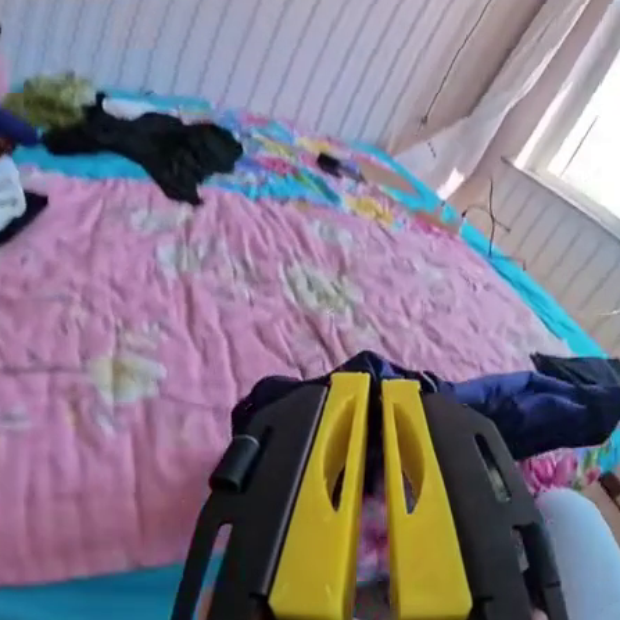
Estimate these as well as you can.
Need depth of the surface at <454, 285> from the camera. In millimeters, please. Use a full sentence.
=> The z-distance from the camera to the surface at <454, 285> is 1089 mm.
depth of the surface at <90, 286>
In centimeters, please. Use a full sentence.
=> Seen from the camera, the surface at <90, 286> lies at a depth of 59.1 cm.
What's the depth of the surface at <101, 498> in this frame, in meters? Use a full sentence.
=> The surface at <101, 498> is at a depth of 0.349 m.
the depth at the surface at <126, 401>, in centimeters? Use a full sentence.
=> The z-distance from the camera to the surface at <126, 401> is 45.1 cm.
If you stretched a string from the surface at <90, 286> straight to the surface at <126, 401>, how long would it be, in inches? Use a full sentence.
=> The vector from the surface at <90, 286> to the surface at <126, 401> has a length of 9.5 in.
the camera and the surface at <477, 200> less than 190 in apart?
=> yes
